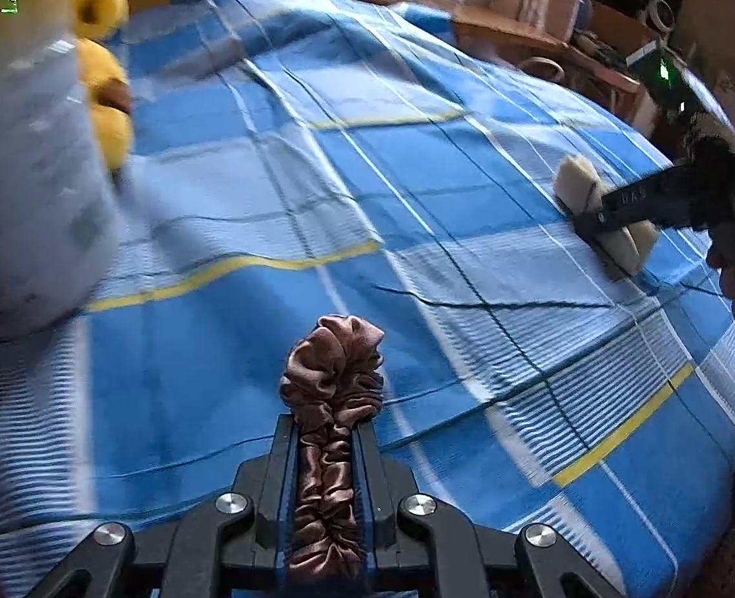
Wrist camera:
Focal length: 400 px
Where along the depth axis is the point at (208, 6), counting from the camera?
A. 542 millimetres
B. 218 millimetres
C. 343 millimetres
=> A.
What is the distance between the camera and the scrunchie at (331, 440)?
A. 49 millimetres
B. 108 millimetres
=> B.
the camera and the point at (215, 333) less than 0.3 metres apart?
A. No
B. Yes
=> B.
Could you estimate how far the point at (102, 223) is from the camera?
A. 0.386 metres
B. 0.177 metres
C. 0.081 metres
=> B.
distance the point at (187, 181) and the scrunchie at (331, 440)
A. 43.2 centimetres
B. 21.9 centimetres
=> B.
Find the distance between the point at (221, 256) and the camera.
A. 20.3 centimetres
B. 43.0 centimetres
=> A.
